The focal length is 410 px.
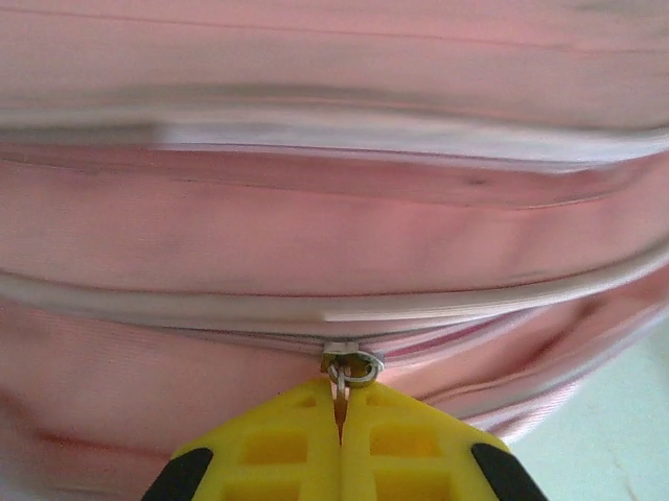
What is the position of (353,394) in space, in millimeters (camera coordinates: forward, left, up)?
(82, -4, -29)

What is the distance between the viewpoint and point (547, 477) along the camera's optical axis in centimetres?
20.1

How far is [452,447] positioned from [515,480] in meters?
0.010

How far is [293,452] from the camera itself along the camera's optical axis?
0.072 meters

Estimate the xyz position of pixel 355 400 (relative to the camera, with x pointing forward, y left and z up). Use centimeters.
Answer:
(8.0, -0.4, -3.0)

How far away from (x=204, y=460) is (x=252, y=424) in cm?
1.2

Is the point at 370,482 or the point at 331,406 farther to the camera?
the point at 331,406

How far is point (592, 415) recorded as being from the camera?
21.4cm

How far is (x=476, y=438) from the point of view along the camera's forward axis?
65 mm

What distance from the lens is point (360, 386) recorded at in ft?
0.281

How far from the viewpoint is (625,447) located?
0.712ft

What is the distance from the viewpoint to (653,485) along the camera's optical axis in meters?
0.219

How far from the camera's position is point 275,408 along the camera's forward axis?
0.077 metres

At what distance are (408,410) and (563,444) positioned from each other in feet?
0.594

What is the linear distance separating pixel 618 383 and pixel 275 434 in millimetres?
226

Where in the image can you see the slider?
(352,358)
